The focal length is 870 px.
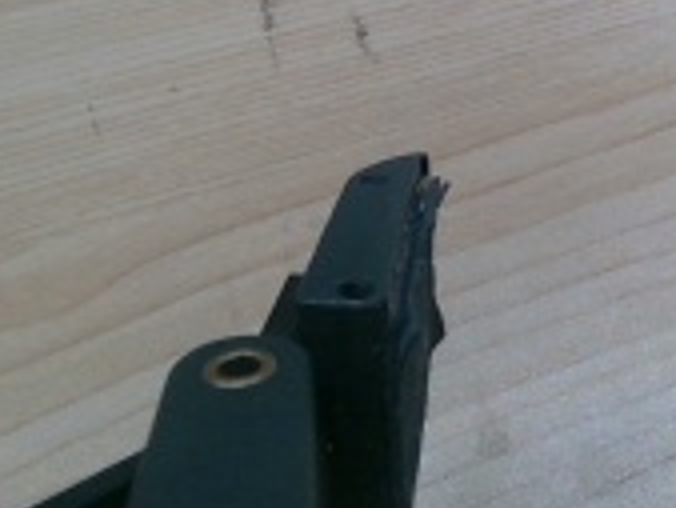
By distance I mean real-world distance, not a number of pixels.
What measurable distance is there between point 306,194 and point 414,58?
4.3cm

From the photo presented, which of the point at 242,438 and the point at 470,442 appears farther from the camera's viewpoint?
the point at 470,442

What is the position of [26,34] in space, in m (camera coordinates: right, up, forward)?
(-0.076, 0.055, 0.224)

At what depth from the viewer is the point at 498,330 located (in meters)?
0.16

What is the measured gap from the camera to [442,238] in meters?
0.17

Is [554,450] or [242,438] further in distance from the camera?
[554,450]

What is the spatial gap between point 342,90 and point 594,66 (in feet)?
0.19

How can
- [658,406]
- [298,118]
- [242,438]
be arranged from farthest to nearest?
1. [298,118]
2. [658,406]
3. [242,438]

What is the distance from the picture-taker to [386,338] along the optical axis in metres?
0.08

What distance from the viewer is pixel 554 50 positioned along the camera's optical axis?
0.631 ft

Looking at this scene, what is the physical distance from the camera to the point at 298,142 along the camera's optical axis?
19.2cm

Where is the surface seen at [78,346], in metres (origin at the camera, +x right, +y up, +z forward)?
(-0.049, -0.017, 0.178)

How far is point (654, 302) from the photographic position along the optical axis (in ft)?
0.52

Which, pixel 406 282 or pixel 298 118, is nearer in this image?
pixel 406 282

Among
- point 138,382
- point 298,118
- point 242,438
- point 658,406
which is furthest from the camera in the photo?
point 298,118

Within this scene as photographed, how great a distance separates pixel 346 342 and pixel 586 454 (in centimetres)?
8.5

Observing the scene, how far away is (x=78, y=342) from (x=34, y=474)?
2.5cm

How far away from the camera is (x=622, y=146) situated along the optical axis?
6.95 inches

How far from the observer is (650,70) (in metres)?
0.18

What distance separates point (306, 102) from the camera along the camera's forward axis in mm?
198

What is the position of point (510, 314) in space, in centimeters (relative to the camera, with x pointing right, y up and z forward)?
(3.3, -1.1, 16.4)
